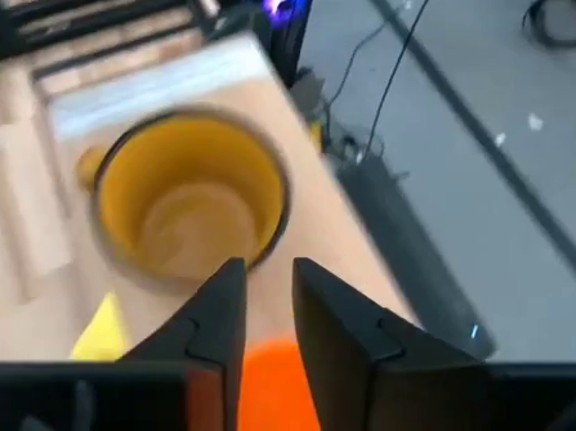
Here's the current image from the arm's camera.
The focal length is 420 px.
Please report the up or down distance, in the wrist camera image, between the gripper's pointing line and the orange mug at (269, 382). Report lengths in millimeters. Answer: down 112 mm
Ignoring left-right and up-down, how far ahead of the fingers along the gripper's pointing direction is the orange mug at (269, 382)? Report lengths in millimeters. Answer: 79 mm
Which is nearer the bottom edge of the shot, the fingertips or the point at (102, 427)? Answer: the point at (102, 427)
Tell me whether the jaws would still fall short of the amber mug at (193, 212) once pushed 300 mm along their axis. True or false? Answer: false
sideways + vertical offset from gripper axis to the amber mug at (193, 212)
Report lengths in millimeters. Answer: left 40 mm, then down 49 mm
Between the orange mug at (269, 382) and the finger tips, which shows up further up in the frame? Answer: the finger tips
